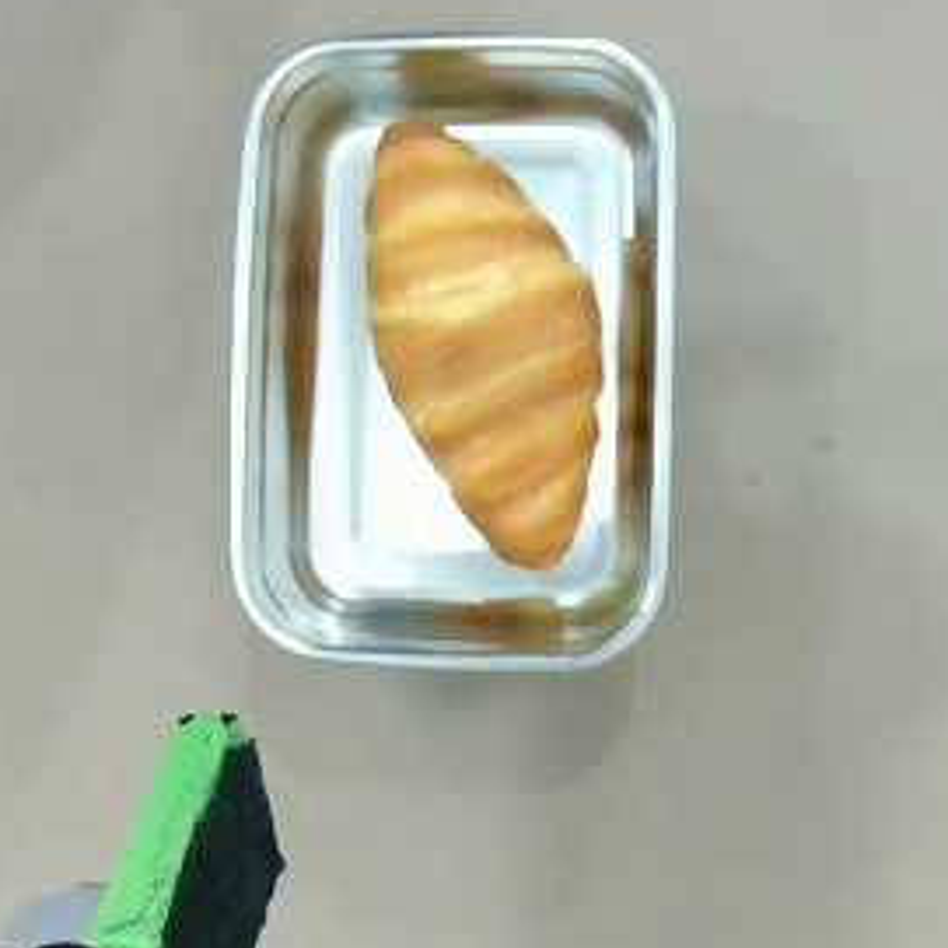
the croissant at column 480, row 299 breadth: 7 centimeters.
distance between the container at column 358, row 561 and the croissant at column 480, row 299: 11 centimeters.
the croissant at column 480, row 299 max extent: 12 centimeters.
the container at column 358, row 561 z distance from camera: 42 centimeters.
